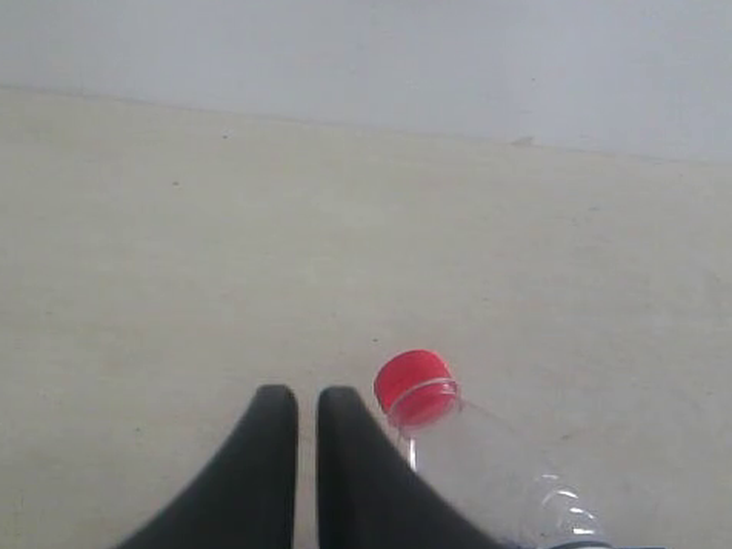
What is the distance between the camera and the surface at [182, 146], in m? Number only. 0.628
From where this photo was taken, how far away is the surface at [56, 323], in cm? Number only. 41.2
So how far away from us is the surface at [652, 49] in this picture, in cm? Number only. 75.6
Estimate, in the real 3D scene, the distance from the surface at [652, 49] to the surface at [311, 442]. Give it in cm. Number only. 74.8
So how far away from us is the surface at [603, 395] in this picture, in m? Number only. 0.462
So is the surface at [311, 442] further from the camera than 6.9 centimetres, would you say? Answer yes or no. yes
